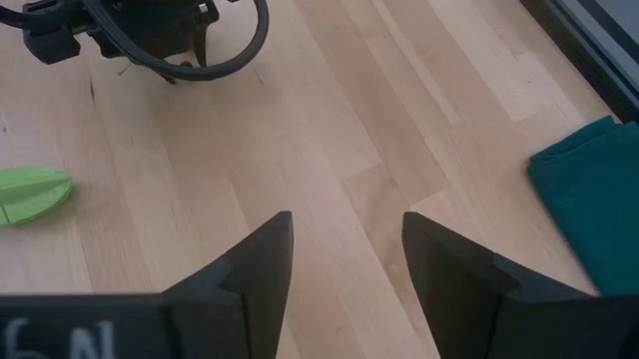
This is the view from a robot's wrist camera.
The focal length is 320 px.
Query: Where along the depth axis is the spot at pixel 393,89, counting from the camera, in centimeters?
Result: About 33.8cm.
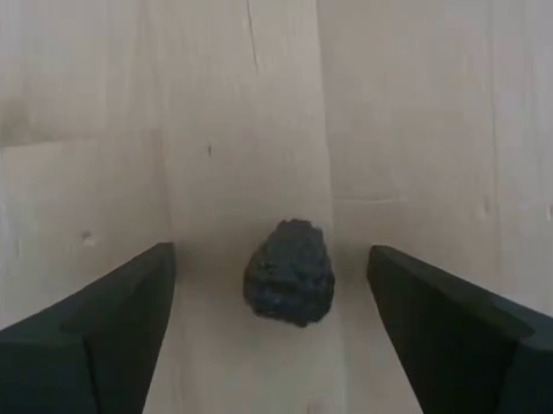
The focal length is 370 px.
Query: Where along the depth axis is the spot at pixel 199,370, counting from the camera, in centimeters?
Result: About 10.9cm.
